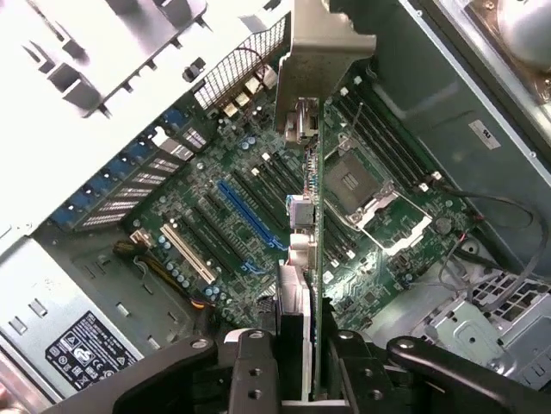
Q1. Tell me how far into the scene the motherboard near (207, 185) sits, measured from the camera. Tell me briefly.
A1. 0.397 m from the camera.

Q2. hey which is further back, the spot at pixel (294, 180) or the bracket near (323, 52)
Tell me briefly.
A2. The farther one is the spot at pixel (294, 180).

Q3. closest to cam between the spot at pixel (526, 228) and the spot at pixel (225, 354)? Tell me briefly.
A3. Pretty sure it's the spot at pixel (225, 354).

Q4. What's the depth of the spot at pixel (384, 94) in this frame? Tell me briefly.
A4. Estimated at 0.393 m.

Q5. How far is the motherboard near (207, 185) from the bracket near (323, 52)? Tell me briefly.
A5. It comes to 0.314 m.

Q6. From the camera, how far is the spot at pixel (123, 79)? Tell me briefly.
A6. Looks like 0.405 m.

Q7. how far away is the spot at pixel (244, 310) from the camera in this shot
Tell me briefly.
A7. It's 0.403 m away.

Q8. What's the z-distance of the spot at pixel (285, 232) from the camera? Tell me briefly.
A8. Close to 0.401 m.

